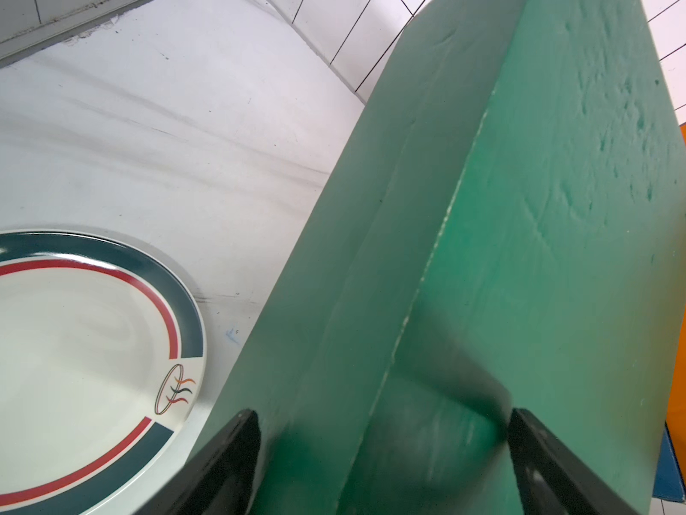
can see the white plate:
yes
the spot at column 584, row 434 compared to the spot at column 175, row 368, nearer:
spot at column 584, row 434
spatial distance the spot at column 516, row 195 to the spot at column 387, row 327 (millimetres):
57
